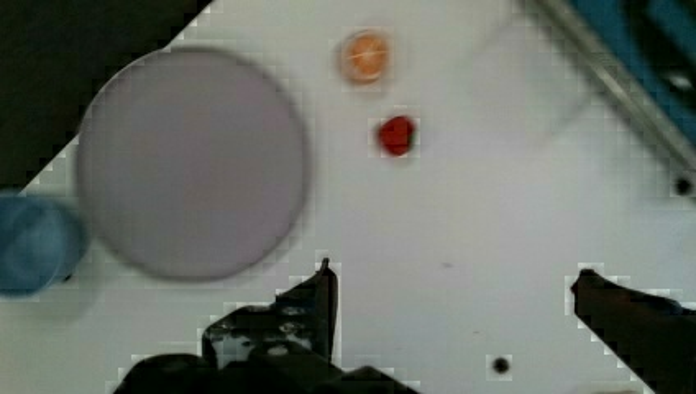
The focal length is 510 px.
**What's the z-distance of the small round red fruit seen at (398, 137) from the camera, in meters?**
0.543 meters.

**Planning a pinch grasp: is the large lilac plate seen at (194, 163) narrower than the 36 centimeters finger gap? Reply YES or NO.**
YES.

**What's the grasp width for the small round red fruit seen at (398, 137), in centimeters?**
3.5 centimeters.

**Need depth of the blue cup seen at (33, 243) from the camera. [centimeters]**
52.1 centimeters.

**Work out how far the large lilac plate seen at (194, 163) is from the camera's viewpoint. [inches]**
21.5 inches.

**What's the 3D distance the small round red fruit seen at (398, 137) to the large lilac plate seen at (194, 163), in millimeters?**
221 millimeters.

